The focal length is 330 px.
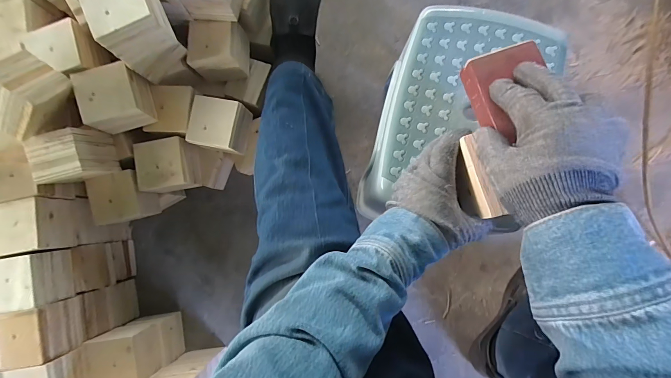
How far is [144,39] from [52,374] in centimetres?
60.8

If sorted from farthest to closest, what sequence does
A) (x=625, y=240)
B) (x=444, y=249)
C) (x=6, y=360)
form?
(x=6, y=360), (x=444, y=249), (x=625, y=240)

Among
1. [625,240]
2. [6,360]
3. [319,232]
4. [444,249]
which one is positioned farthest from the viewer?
[6,360]

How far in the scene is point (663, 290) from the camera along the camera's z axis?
0.214 meters

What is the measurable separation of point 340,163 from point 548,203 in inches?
15.05

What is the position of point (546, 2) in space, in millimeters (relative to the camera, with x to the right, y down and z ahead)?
(493, -436, 761)

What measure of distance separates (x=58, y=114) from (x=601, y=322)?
86.9 cm

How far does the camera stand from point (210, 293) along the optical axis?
78.8cm

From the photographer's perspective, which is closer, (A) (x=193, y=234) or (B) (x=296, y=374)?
(B) (x=296, y=374)

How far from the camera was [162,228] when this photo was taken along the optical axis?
33.59 inches

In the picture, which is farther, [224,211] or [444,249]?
[224,211]

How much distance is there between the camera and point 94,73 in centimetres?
60.9

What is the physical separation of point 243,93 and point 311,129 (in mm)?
243

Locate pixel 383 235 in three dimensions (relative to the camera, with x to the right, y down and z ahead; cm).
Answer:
(5.2, 5.0, 35.5)

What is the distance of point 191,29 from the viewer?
2.232ft

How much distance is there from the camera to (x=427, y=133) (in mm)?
454

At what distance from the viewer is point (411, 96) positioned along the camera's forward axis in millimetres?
460

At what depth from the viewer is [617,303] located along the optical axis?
21.7cm

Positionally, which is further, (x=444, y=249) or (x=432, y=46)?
(x=432, y=46)

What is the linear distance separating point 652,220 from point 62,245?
4.011 ft

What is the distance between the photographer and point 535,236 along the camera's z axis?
25.9cm

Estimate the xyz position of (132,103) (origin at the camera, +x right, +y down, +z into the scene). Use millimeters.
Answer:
(-377, -158, 604)

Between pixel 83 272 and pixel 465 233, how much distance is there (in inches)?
30.69
